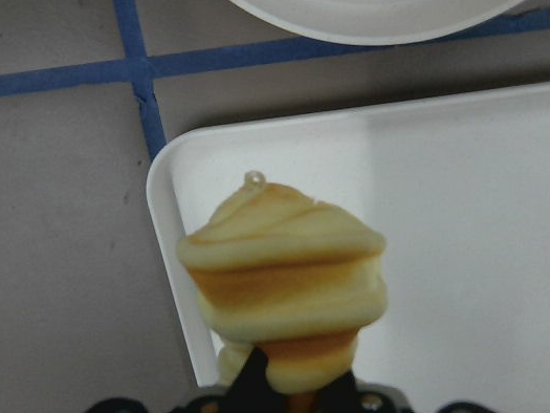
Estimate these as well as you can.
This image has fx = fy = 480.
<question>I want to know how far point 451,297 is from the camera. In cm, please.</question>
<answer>26</answer>
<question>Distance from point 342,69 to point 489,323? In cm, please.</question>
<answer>16</answer>
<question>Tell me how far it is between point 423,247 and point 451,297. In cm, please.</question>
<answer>3</answer>
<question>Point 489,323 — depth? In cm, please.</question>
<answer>27</answer>
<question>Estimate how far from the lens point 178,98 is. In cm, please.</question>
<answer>22</answer>
